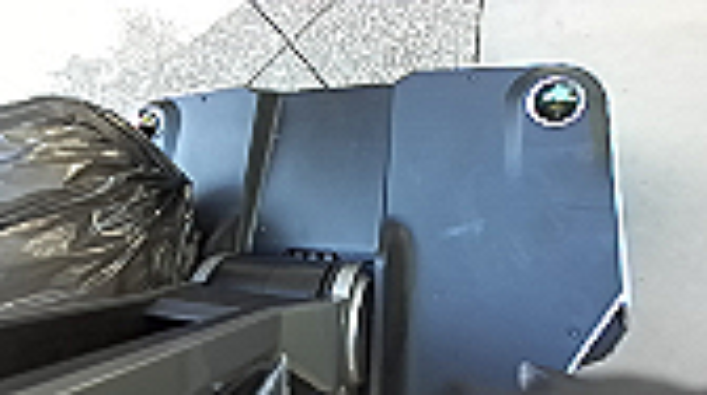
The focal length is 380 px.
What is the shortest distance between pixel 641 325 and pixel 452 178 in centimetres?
43.2

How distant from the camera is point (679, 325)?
0.572 m

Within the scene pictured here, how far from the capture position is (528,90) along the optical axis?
0.416 m

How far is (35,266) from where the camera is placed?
10.55 inches

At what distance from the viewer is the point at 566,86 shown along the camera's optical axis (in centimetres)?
40.1

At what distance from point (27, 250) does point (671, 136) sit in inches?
32.69

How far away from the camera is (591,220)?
38.1 cm

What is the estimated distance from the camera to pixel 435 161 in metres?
0.433

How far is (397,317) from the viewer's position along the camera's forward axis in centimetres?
40.1

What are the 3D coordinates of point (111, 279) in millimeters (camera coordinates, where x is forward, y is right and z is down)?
(297, -188, 64)

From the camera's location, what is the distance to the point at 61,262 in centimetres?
27.6

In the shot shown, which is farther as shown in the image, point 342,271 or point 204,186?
point 204,186

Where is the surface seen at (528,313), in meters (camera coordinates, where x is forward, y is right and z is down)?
(0.379, 0.175, 0.116)

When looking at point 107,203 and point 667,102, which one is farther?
point 667,102

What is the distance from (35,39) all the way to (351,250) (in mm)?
1194

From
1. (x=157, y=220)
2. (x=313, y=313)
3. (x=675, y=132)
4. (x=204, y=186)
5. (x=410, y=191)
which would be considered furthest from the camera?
(x=675, y=132)

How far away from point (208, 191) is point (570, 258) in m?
0.443

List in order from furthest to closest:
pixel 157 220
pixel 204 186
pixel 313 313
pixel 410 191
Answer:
pixel 204 186, pixel 410 191, pixel 157 220, pixel 313 313

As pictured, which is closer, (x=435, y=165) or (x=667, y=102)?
(x=435, y=165)

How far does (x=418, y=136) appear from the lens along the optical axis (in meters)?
0.445

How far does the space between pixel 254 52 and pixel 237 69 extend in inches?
2.13

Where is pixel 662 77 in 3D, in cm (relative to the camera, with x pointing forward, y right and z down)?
(62.6, 51.3, -19.9)

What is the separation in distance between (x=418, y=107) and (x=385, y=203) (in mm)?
123
